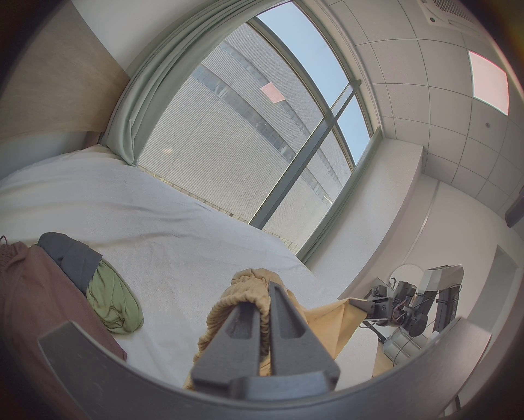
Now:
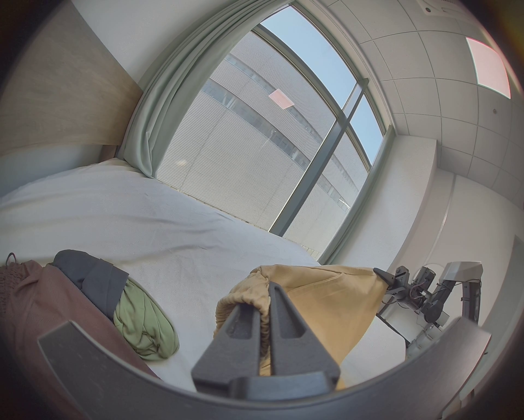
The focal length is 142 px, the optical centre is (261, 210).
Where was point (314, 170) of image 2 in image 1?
[298, 164]
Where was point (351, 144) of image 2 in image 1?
[337, 143]
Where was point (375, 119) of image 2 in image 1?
[364, 121]
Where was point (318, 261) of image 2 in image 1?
[297, 255]
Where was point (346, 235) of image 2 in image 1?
[325, 231]
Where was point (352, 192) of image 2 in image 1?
[336, 189]
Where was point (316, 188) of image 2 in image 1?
[301, 183]
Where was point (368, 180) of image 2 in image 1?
[351, 179]
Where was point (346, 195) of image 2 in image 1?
[330, 192]
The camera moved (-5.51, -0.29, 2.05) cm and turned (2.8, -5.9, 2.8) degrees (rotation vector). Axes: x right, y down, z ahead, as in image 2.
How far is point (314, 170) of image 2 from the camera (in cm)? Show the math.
In image 1: (298, 164)
Lens distortion: small
With the camera's turn undone = (298, 164) rotated by (-2.8, 5.9, -2.8) degrees = (311, 168)
Parallax in x = 311 - 314 = -3 px, too small to triangulate
Estimated depth ~ 147.5 cm
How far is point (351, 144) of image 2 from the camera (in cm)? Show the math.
In image 1: (337, 143)
Lens distortion: too large to triangulate
Estimated depth ~ 167.7 cm
